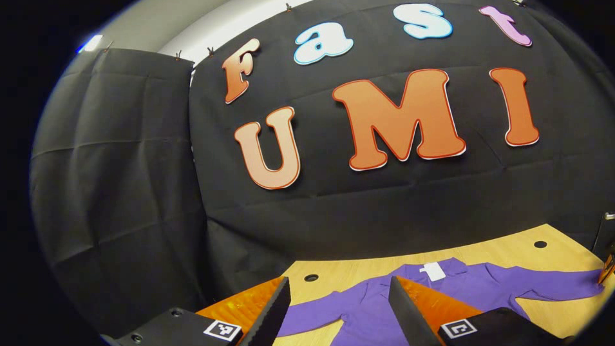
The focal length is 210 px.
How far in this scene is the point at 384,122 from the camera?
0.598 m

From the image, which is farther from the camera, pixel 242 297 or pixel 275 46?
pixel 275 46

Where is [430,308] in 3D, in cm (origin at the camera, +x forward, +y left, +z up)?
(7.7, -6.7, -8.7)

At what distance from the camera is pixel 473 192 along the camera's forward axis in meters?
0.513

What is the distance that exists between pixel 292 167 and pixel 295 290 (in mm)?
534

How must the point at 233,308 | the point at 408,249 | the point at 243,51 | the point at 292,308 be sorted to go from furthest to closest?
the point at 243,51 > the point at 408,249 > the point at 292,308 > the point at 233,308

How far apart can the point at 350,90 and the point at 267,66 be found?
16.87 inches

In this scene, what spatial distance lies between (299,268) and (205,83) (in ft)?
4.024

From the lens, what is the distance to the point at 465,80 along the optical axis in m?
0.448

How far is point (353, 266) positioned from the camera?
73.1 cm

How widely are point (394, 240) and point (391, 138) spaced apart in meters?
0.426

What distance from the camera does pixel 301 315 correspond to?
468mm

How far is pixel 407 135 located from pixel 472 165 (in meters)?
0.243

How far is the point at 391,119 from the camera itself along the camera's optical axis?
587 mm

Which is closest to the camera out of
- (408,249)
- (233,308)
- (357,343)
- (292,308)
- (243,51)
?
(233,308)

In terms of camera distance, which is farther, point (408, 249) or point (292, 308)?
point (408, 249)

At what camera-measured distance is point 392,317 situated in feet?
1.217

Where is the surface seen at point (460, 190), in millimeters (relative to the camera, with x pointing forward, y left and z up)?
(538, -500, -56)

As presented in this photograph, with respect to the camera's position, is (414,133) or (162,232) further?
(162,232)

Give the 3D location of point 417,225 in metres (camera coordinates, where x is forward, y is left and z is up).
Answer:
(0.636, -0.390, -0.209)

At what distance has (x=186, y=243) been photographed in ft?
2.717

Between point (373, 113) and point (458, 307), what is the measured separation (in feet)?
2.074

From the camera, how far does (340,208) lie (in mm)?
745
